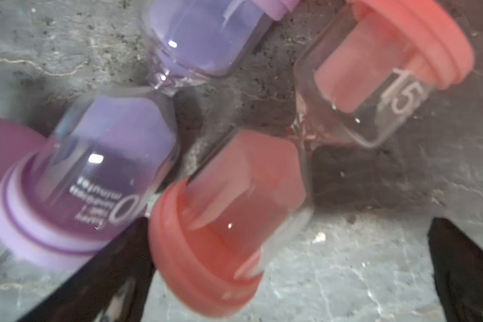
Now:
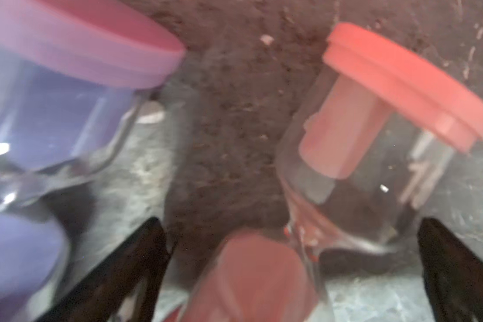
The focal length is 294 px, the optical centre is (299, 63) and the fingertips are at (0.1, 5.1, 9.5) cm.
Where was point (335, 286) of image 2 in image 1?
[349, 208]
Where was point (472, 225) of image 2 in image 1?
[477, 181]
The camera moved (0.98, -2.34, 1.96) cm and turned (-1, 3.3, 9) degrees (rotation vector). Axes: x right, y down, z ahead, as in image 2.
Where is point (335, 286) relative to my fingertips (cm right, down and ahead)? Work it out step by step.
Same point in image 1: (349, 208)
Lens distortion: small
Without the rotation = (349, 208) rotated by (1, -3.3, -9) degrees = (353, 192)
Disparity in y = 192 - 286 = -94 px
Pixels from centre = 192 - 63 = 129 px
Depth = (focal length * move down - pixels from centre * move ahead) / disparity = (294 * (-2.34) - 129 * 1.96) / (-94) = (-687.96 - 252.84) / (-94) = -940.8 / (-94) = 10.0 cm
Right of the camera ≈ 1.2 cm
Down from the camera ≈ 7.1 cm
Offset = (right, down, depth) - fingertips = (1.2, 7.1, 10.0) - (0.1, 5.1, 9.5) = (1.1, 2.0, 0.5) cm
Between the fingers? no
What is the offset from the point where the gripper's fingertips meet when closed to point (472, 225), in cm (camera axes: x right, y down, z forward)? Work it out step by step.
Same point in image 1: (477, 181)
Lens distortion: small
Without the rotation = (477, 181) rotated by (1, -3.3, -9) degrees = (469, 145)
Disparity in y = 145 - 225 = -80 px
Pixels from centre = 145 - 63 = 82 px
Depth = (focal length * move down - pixels from centre * move ahead) / disparity = (294 * (-2.34) - 82 * 1.96) / (-80) = (-687.96 - 160.72) / (-80) = -848.68 / (-80) = 10.6 cm
Right of the camera ≈ 6.3 cm
Down from the camera ≈ 5.5 cm
Offset = (right, down, depth) - fingertips = (6.3, 5.5, 10.6) - (0.1, 5.1, 9.5) = (6.2, 0.4, 1.1) cm
Between the fingers? no
